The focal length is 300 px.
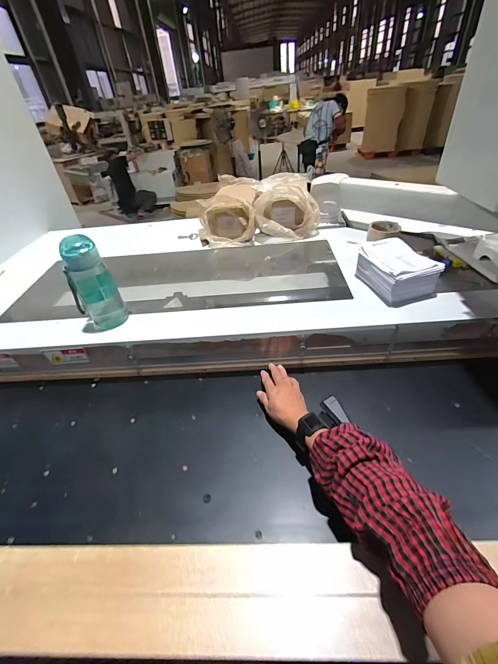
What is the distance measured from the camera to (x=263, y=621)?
1.121 feet

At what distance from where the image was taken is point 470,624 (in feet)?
0.770

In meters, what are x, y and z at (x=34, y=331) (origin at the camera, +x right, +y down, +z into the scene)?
(-0.502, 0.000, 0.695)

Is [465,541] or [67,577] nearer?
[465,541]

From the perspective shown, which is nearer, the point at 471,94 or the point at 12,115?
the point at 471,94

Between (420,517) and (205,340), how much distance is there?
0.462 metres

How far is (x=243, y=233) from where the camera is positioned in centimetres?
92.9

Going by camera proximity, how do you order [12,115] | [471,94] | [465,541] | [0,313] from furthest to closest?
1. [12,115]
2. [0,313]
3. [471,94]
4. [465,541]

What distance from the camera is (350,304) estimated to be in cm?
72.3

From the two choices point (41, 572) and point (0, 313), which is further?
point (0, 313)

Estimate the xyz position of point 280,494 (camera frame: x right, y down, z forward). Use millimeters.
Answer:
(51, 261, 476)

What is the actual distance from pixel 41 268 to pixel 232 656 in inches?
42.32

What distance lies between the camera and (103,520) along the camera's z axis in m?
0.479

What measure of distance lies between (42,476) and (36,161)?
1181mm

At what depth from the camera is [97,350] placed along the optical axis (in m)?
0.661

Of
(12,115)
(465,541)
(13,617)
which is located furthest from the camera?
(12,115)

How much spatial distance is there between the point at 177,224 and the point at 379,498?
1.092 meters

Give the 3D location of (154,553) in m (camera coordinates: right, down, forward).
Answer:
(-0.124, 0.290, 0.389)

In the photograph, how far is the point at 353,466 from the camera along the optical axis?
0.394 metres

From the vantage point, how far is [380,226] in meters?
0.865

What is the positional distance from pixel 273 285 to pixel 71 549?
2.642 ft

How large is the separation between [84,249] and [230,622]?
0.617 meters

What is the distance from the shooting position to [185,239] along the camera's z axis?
1.008m
